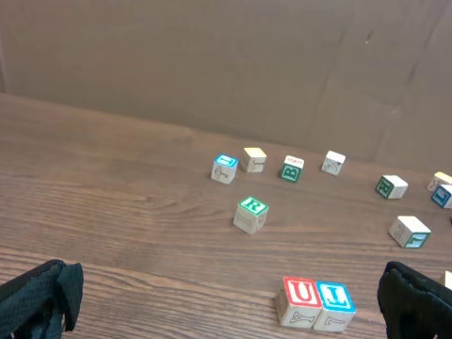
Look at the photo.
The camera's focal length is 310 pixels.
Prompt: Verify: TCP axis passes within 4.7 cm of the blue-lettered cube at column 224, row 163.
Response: nope

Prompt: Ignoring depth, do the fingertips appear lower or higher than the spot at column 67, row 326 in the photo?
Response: higher

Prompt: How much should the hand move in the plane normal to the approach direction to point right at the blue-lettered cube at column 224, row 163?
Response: right by 0.9 cm / down by 11.6 cm

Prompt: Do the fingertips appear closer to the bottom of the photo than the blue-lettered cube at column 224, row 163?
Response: yep

